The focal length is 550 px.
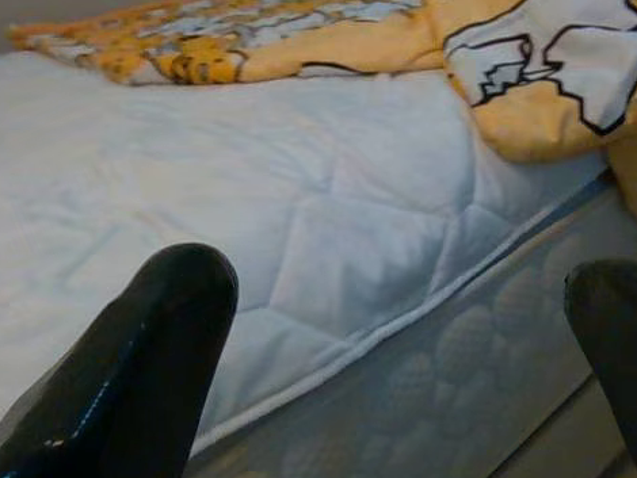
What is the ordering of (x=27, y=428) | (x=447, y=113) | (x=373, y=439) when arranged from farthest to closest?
(x=447, y=113) > (x=373, y=439) > (x=27, y=428)

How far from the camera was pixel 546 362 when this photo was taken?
1.596 ft

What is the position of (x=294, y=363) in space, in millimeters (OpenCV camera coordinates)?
(-12, 70, 310)

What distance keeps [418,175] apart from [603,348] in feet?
1.106

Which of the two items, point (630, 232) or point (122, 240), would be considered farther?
point (630, 232)

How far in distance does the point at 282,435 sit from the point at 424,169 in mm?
223

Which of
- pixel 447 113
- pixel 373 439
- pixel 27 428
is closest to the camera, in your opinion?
pixel 27 428

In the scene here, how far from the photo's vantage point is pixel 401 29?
1.998 feet

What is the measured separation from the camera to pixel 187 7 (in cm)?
125.2

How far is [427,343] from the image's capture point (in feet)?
1.223

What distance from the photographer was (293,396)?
11.94 inches

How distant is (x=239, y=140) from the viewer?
485 millimetres

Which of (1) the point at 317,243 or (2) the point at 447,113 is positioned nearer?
(1) the point at 317,243

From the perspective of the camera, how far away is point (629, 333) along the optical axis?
81 millimetres

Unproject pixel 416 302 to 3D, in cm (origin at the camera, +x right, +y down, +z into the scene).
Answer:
(6.6, 4.3, 36.1)

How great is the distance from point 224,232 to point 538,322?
28.0cm

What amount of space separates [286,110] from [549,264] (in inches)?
11.05

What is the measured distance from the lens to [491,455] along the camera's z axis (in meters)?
0.466

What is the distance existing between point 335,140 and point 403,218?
0.104 m

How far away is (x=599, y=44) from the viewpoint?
0.437 m

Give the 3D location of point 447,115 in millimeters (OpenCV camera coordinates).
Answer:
(113, -106, 468)

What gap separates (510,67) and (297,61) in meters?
0.249
